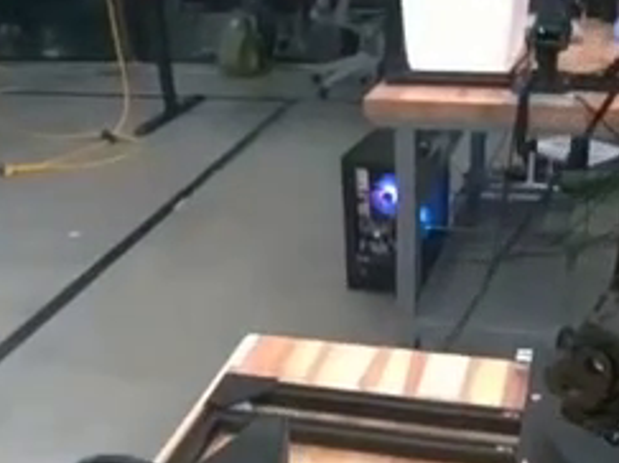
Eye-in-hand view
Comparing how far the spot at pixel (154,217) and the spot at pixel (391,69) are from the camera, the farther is the spot at pixel (154,217).
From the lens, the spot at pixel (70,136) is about 523 centimetres away.
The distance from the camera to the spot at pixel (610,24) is 229 centimetres.
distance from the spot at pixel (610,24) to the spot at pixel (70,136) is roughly 373 centimetres
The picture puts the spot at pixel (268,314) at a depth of 294 centimetres.
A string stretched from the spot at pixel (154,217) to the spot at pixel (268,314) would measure 118 centimetres.
